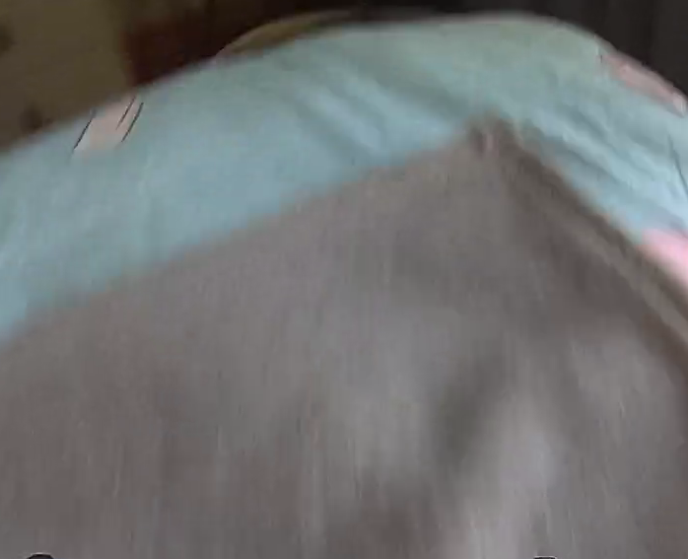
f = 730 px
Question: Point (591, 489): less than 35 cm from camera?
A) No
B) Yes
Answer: B)

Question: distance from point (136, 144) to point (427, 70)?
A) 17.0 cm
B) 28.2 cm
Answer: A)

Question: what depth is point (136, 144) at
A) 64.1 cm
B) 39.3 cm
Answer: B)

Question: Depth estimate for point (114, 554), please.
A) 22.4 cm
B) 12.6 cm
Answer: A)

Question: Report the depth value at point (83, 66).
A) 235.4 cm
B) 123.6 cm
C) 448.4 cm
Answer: B)

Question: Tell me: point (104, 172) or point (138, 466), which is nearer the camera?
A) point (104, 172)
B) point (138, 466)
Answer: B)

